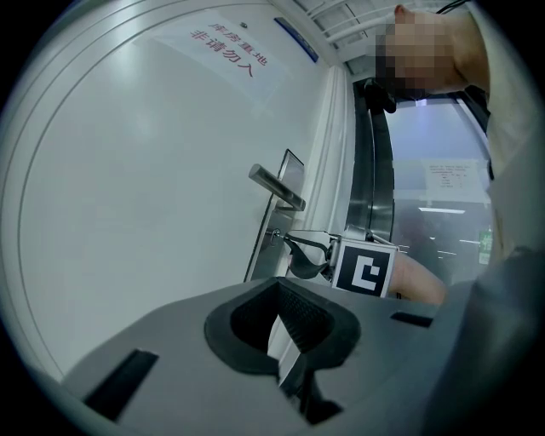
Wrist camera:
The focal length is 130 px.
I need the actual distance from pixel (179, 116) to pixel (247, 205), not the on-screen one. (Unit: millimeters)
around 193 millimeters
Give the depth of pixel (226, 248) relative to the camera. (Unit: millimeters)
around 215 millimeters
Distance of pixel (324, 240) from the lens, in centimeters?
around 19.8 centimeters
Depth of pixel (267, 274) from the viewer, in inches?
around 10.6 inches
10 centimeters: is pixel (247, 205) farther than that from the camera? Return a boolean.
true
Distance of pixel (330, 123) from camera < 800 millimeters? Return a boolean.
true
